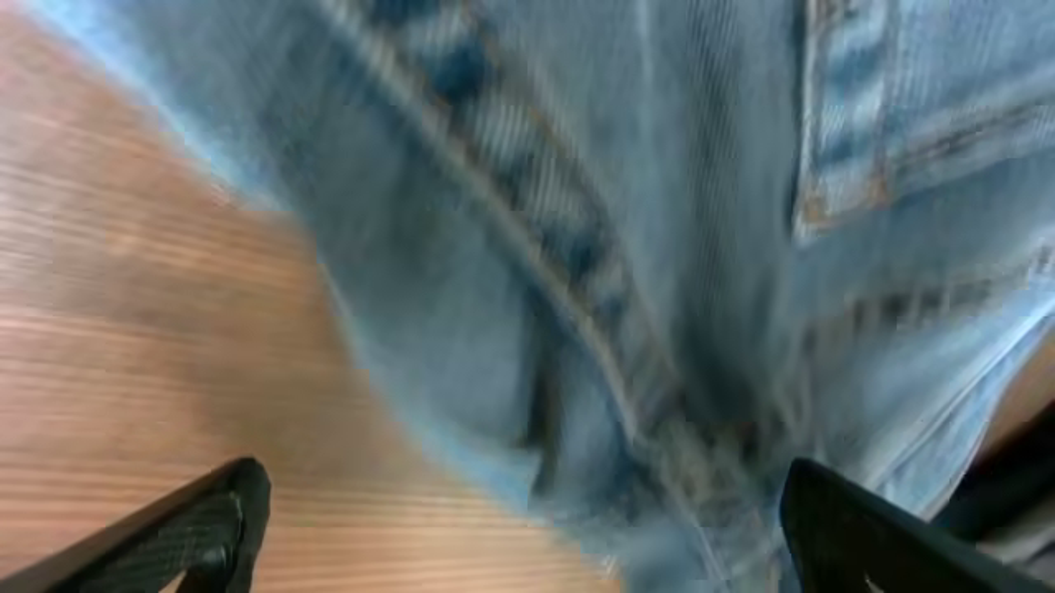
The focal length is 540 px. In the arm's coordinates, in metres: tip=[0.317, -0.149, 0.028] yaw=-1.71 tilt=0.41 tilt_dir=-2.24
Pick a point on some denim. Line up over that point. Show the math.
Denim: pixel (676, 213)
Spot straight below the gripper: (464, 340)
Error right in the image ≈ 0.052 m
Error up in the image ≈ 0.024 m
Image right, in the arm's axes = (cos(yaw), sin(yaw)) = (cos(-1.71), sin(-1.71)) = (-0.139, -0.990)
Image up, in the arm's axes = (-sin(yaw), cos(yaw)) = (0.990, -0.139)
Move = error right × image right + error up × image up = 0.052 × (-0.139, -0.990) + 0.024 × (0.990, -0.139) = (0.017, -0.055) m
New position = tip + move = (0.317, -0.149) + (0.017, -0.055) = (0.334, -0.204) m
Length of the move = √(0.017² + (-0.055)²) = 0.058 m
Lined up already (within 0.02 m)? 0.058 ≥ 0.02, so no
